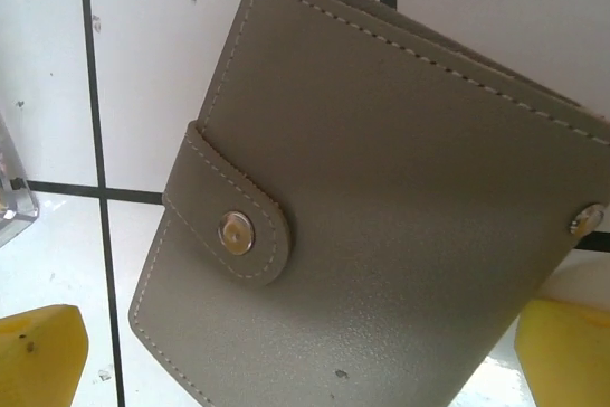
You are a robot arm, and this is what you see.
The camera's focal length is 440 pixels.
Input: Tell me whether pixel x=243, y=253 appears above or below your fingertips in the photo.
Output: above
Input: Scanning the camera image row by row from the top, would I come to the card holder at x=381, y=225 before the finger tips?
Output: yes
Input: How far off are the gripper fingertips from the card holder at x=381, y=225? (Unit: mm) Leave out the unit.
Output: 28
